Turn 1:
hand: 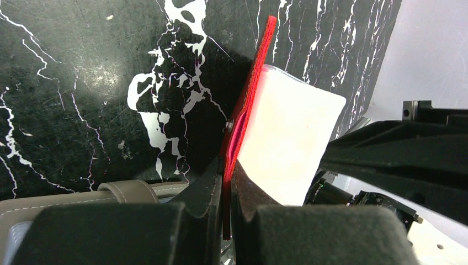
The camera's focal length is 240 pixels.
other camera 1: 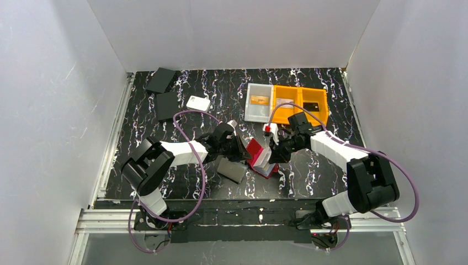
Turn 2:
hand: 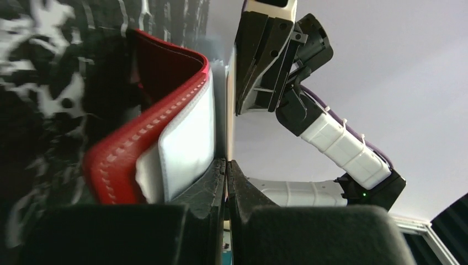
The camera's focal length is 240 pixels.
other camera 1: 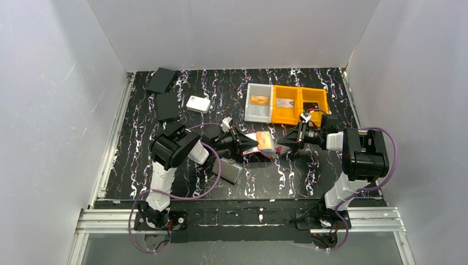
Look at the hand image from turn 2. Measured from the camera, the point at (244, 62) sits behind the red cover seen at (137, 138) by 7.3 in.
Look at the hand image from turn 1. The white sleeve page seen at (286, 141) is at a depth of 6.4 in.
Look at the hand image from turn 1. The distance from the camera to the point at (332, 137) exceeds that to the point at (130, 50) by 12.1 in.
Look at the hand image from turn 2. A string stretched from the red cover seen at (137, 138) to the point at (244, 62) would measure 8.2 in.
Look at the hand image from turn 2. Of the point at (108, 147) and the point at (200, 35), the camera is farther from the point at (200, 35).
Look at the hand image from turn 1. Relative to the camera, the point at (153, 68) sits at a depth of 5.0 in.
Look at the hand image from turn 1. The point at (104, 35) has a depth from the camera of 4.2 in.
